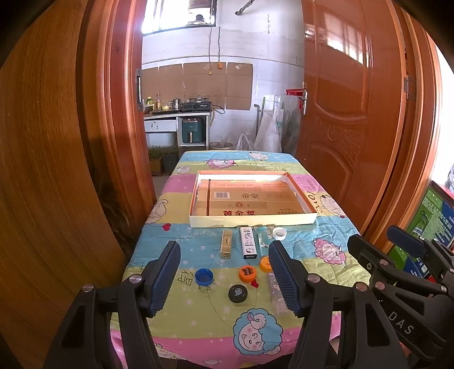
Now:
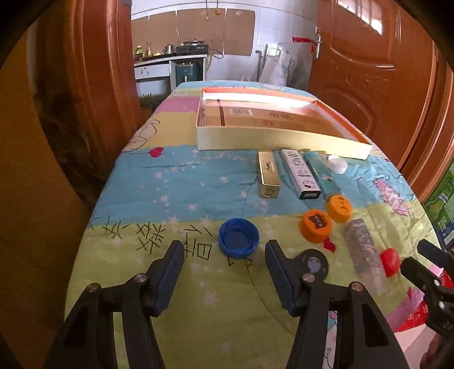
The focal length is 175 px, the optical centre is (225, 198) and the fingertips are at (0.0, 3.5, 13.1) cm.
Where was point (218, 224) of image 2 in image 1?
[196, 270]
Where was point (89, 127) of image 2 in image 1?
[126, 208]
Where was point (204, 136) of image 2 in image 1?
[194, 221]
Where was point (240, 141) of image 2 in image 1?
[215, 223]
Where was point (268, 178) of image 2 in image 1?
[224, 248]
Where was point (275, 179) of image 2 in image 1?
[228, 248]
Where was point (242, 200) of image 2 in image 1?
[211, 259]
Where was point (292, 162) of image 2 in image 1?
[244, 236]
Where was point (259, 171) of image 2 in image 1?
[221, 243]
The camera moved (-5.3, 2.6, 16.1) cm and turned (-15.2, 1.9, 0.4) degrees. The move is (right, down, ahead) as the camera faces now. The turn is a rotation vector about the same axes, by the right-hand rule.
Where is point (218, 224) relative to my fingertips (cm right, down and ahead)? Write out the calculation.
In image 1: (196, 270)
Lens distortion: too large to triangulate
Depth by eye ~ 14.4 cm
Right of the camera = (x - centre x) * depth / focal length = (218 - 225) * 14.4 / 175 = -0.6 cm
Down from the camera = (y - centre y) * depth / focal length = (224 - 198) * 14.4 / 175 = 2.1 cm
Offset = (right, down, depth) - fingertips = (-0.6, 2.1, 14.4) - (0.0, 3.5, 13.1) = (-0.6, -1.4, 1.3) cm
Between the fingers? no
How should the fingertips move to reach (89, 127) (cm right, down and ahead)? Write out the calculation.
In image 1: (126, 208)
Lens distortion: too large to triangulate
Depth by eye ~ 15.1 cm
Right of the camera ~ -16.7 cm
Down from the camera ~ -8.8 cm
Offset = (right, down, depth) - fingertips = (-16.7, -8.8, 15.1) - (0.0, 3.5, 13.1) = (-16.7, -12.3, 2.0) cm
Between the fingers? no
